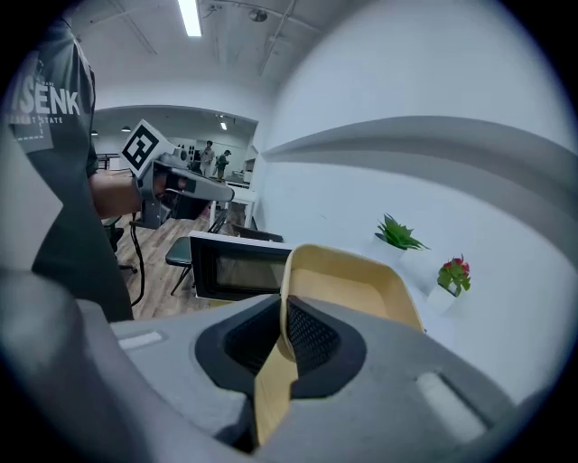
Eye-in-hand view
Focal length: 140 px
(1) what's the real distance the spot at pixel (249, 254) to the spot at pixel (216, 301)
Solution: ~23.2cm
(2) what depth is the spot at pixel (390, 155) at
Solution: ~48.1cm
(3) Would the spot at pixel (400, 154) be more than 20cm from the camera in this shot?
Solution: yep
(4) Check which of the spot at pixel (281, 177) and the spot at pixel (290, 240) is farther from the camera.
Solution: the spot at pixel (281, 177)
(5) For my depth test, please say which of the spot at pixel (249, 254) and the spot at pixel (358, 152) is the farther object.
Solution: the spot at pixel (358, 152)
(6) Estimate the distance that separates the spot at pixel (290, 240) and the spot at pixel (281, 177).
Solution: ~90.8cm
